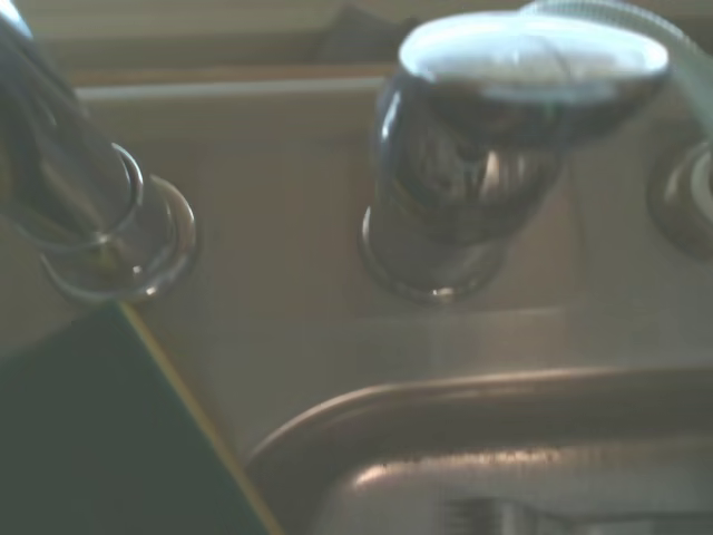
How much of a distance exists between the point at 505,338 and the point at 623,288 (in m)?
0.048

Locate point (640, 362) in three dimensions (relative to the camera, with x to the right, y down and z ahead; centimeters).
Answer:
(9.5, 3.2, 23.4)

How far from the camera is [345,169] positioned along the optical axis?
24.3 centimetres

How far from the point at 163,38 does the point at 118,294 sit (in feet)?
0.778

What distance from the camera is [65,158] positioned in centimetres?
15.6

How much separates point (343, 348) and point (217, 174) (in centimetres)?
7.7

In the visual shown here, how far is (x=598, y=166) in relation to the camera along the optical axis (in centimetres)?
25.1

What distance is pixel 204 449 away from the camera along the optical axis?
18.9cm

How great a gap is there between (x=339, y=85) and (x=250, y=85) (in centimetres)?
3.3

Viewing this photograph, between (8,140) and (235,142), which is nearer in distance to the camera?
(8,140)

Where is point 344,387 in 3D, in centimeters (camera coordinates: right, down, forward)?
(-0.7, 3.9, 22.3)

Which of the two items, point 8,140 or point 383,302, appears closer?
point 8,140

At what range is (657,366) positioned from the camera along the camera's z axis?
23.4 centimetres

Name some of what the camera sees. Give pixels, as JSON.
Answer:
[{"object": "handle", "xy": [467, 190]}]

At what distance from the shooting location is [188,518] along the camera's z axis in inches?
7.28

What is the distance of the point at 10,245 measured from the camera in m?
0.228

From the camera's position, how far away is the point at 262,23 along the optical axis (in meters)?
0.406
